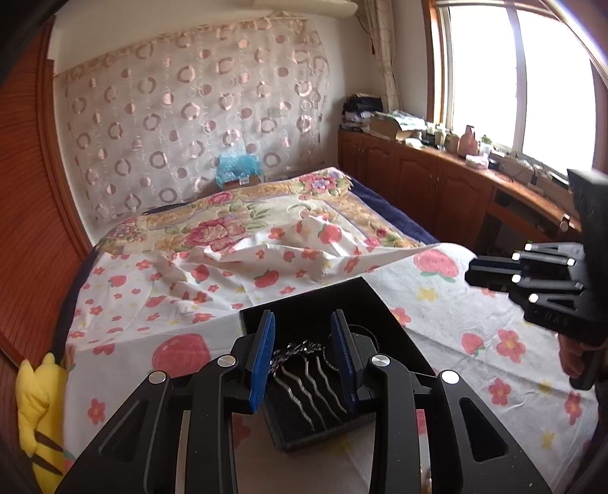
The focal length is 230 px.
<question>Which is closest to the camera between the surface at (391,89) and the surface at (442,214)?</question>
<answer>the surface at (442,214)</answer>
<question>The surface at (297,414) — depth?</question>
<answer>17 centimetres</answer>
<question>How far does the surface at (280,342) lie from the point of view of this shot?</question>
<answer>22 centimetres</answer>
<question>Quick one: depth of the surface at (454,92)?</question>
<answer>120 centimetres</answer>
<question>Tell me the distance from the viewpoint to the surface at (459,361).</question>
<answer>20 centimetres</answer>
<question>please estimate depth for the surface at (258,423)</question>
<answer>17 centimetres</answer>
